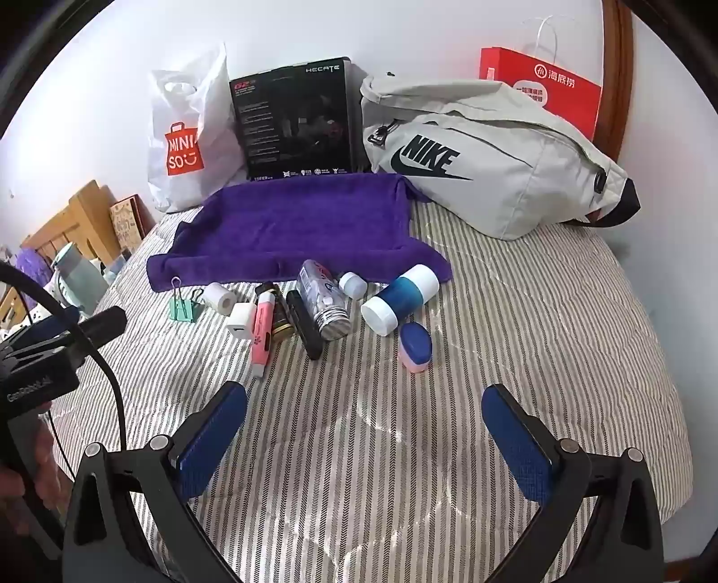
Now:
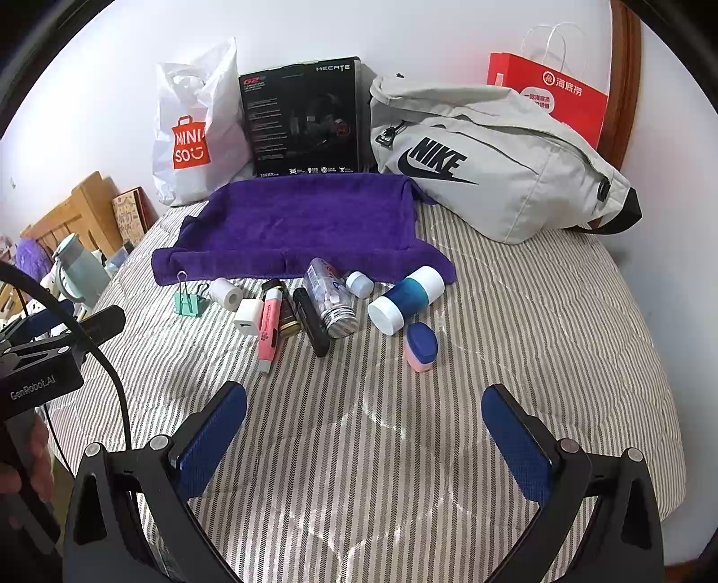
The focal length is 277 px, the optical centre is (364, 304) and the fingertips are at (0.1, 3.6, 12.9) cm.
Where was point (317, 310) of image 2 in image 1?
[309, 312]
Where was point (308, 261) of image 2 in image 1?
[300, 263]
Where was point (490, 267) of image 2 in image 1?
[487, 264]
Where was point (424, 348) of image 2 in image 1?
[419, 349]
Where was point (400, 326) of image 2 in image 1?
[394, 326]
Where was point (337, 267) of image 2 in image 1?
[330, 269]
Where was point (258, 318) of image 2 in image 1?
[251, 322]
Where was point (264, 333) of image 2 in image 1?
[257, 337]
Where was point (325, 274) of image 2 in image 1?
[317, 276]
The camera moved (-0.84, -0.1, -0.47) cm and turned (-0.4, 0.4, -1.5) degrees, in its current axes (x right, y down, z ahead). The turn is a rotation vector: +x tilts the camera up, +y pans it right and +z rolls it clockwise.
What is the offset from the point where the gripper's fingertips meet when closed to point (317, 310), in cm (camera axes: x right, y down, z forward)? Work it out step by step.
Match in image 1: (309, 312)
Lens distortion: small
With the camera's turn undone = (309, 312) rotated by (0.4, -0.4, 1.5) degrees = (307, 309)
Shift in x = 307 − 317 = -10 px
Pixels from centre = 307 − 364 = -57 px
Depth = (focal length × move right − pixels from centre × move ahead) / shift = (277 × (-0.84) − (-57) × (-0.47)) / (-10) = (-232.68 − 26.79) / (-10) = -259.47 / (-10) = 25.9 cm
Right of the camera = (x − centre x) × depth / focal length = (317 − 364) × 25.9 / 277 = -4.4 cm
Down from the camera = (y − centre y) × depth / focal length = (310 − 304) × 25.9 / 277 = 0.6 cm
From the fingertips = (right, down, depth) − fingertips = (-4.4, 0.6, 25.9) − (0.1, 3.6, 12.9) = (-4.5, -3.0, 13.0) cm
Between the fingers? no
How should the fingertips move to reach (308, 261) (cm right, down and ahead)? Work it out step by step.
Match in image 1: (300, 263)
Lens distortion: small
With the camera's turn undone = (300, 263) rotated by (0.4, -0.4, 1.5) degrees = (299, 259)
Shift in x = 299 − 308 = -9 px, too small to triangulate
Depth by eye ≈ 29.4 cm
Right of the camera ≈ -6.1 cm
Down from the camera ≈ -4.7 cm
From the fingertips = (right, down, depth) − fingertips = (-6.1, -4.7, 29.4) − (0.1, 3.6, 12.9) = (-6.2, -8.3, 16.5) cm
Between the fingers? no
